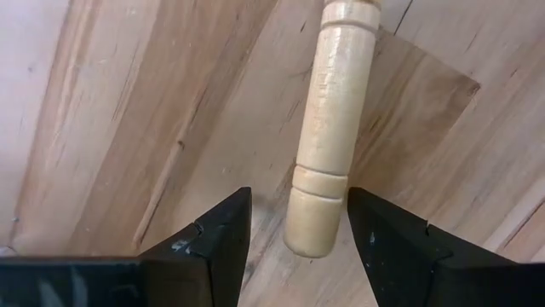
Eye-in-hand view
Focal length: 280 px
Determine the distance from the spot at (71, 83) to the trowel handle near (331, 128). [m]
Somewhere around 0.102 m.
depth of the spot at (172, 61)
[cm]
Maybe 10.3 cm.
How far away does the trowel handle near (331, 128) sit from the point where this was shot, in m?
Looks like 0.083 m.
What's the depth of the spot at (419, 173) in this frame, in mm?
Depth: 109 mm.
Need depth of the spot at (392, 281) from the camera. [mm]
Maybe 72 mm.
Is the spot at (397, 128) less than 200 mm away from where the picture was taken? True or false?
True.
